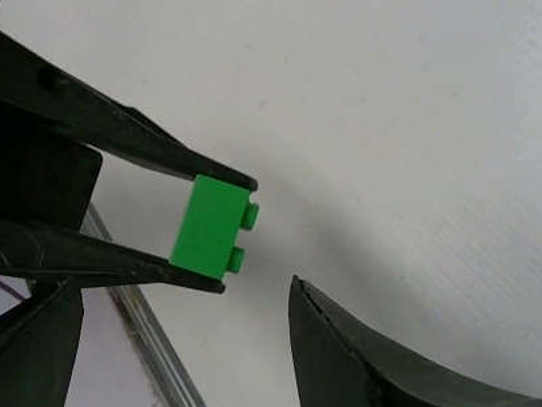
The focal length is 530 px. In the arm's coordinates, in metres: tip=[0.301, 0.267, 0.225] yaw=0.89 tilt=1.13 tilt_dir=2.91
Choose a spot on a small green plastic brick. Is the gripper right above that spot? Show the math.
Small green plastic brick: at (220, 208)
Going straight down, the gripper lands at: (440, 278)
Offset right in the image ≈ -0.009 m
Offset up in the image ≈ 0.026 m
Image right, in the arm's axes = (cos(yaw), sin(yaw)) = (cos(0.89), sin(0.89)) = (0.629, 0.777)
Image up, in the arm's axes = (-sin(yaw), cos(yaw)) = (-0.777, 0.629)
Move = offset right × image right + offset up × image up = -0.009 × (0.629, 0.777) + 0.026 × (-0.777, 0.629) = (-0.026, 0.009) m
New position = tip + move = (0.301, 0.267) + (-0.026, 0.009) = (0.275, 0.276) m
Length of the move = √((-0.026)² + 0.009²) = 0.028 m
Lined up (within 0.02 m)? 0.028 ≥ 0.02, so no
